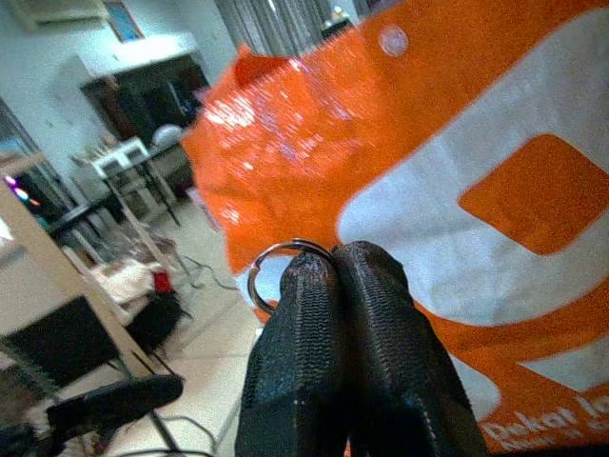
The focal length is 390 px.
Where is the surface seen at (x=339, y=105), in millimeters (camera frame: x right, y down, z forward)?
(17, -57, 186)

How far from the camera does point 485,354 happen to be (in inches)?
8.76

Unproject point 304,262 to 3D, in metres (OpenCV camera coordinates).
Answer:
(0.000, 0.008, 0.085)

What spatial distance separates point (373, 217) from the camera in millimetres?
205

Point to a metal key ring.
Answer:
(278,256)

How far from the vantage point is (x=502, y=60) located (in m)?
0.156

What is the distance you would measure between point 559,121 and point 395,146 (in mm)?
68

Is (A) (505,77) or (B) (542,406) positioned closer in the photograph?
(A) (505,77)

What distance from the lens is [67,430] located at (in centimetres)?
23.5

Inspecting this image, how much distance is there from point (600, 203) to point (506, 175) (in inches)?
1.81

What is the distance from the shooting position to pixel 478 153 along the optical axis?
0.171m

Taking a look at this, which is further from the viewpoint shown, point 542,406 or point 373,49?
point 542,406

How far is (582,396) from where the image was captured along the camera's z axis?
0.724ft

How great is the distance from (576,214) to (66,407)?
300 mm

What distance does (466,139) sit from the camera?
0.170 m

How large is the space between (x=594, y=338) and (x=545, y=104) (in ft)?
0.421

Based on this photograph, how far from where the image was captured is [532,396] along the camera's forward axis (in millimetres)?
230

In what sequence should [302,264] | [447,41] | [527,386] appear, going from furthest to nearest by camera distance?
[527,386] > [447,41] > [302,264]
